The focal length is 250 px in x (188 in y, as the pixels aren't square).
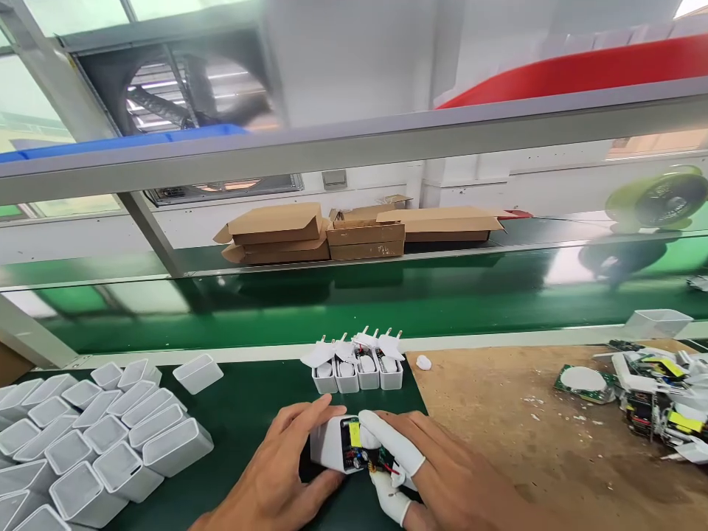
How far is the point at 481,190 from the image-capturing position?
189.8cm

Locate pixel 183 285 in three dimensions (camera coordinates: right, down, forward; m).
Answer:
(-0.676, 0.106, 0.896)

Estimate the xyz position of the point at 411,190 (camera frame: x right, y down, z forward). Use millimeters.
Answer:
(446, -806, 2035)

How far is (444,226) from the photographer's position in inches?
36.45

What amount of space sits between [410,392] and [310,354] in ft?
0.55

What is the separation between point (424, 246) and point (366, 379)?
718mm

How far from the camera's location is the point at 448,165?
1.72 m

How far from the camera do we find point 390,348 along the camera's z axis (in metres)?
0.37

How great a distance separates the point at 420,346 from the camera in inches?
18.16

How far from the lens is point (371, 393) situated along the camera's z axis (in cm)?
38.9

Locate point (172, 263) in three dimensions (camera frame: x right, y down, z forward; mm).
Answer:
(-631, -10, 776)

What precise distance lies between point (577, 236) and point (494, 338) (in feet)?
2.90

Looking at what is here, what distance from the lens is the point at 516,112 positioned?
27.1 centimetres

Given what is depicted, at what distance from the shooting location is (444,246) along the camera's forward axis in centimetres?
96.5

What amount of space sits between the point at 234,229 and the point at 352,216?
1.14 metres

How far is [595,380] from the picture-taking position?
367mm
